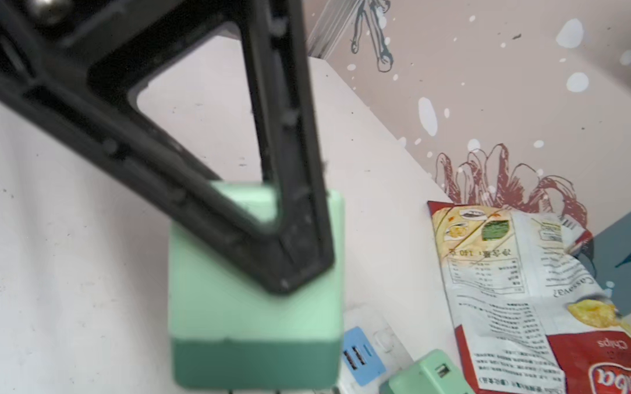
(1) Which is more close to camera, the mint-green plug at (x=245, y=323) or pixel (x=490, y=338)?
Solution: mint-green plug at (x=245, y=323)
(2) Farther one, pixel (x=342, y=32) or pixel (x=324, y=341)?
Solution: pixel (x=342, y=32)
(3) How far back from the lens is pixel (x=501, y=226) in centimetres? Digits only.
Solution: 51.1
